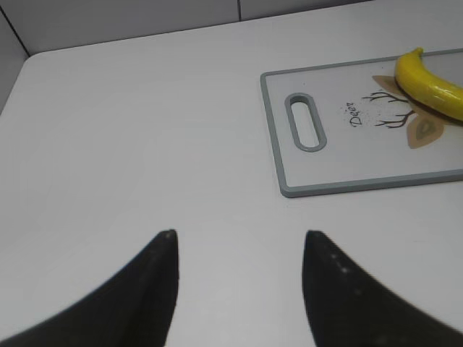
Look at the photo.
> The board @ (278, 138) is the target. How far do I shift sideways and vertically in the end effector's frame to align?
5.4 centimetres to the right; 5.6 centimetres down
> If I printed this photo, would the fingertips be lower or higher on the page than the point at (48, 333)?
higher
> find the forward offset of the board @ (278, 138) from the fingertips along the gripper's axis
33.2 centimetres
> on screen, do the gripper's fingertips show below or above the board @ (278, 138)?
below
